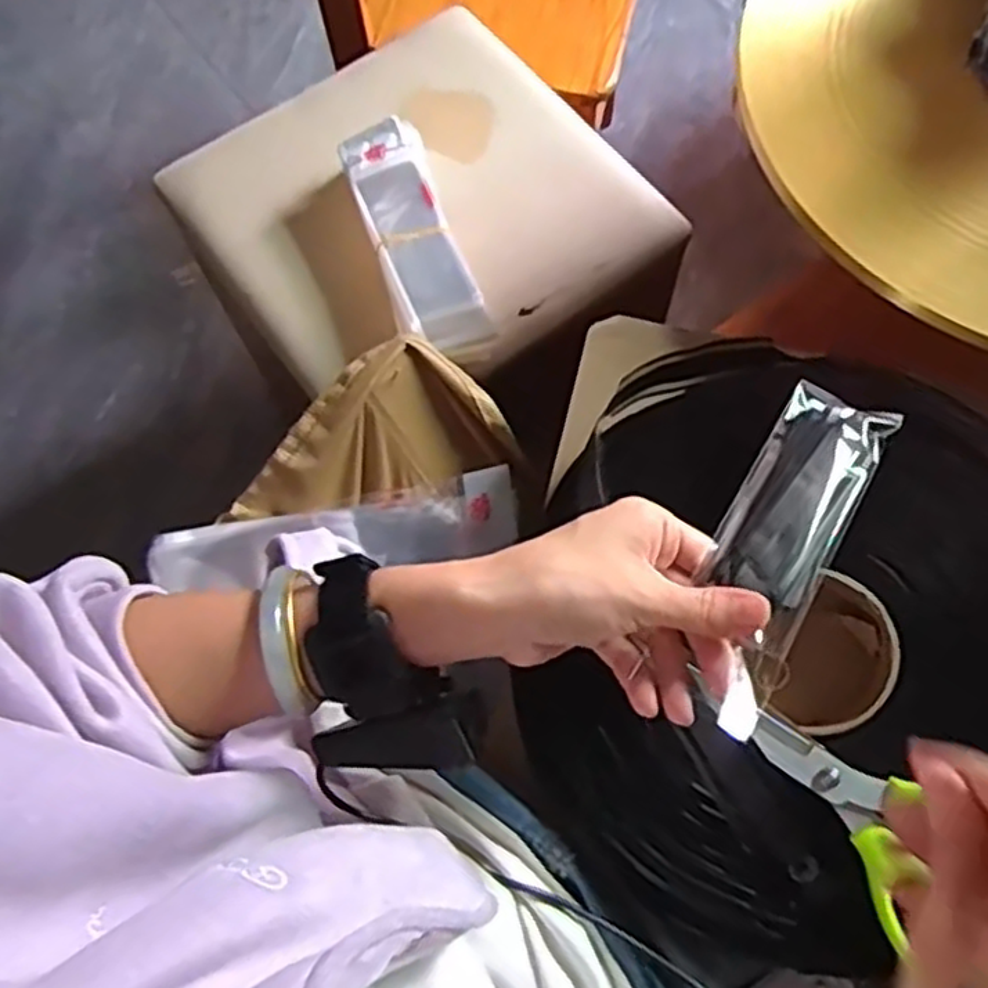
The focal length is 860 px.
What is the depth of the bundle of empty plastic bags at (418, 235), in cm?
65.4
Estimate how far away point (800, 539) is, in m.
0.365
